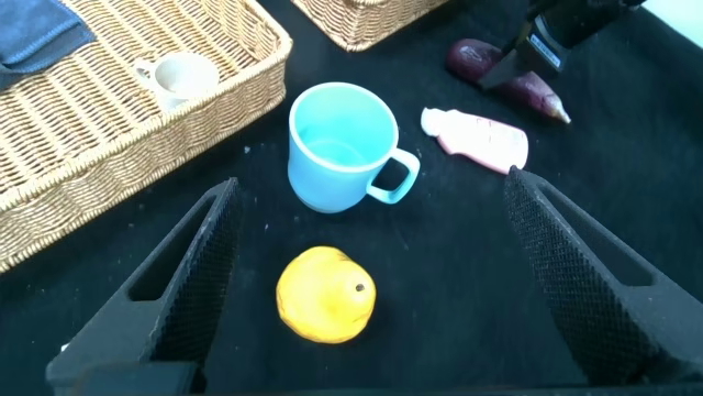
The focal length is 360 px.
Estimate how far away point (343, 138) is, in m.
0.325
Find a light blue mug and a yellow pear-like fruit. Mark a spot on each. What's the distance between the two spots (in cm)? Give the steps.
Light blue mug: at (343, 120), depth ≈ 30.4 cm
Yellow pear-like fruit: at (325, 289), depth ≈ 23.4 cm
Offset across the image ≈ 12.7 cm
Depth offset = 30.4 − 23.4 = 7.0 cm
Total distance = √(offset across the image² + depth offset²) = √(12.7² + 7.0²) = 14.5 cm
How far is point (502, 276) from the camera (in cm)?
33.5
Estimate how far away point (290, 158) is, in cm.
28.2
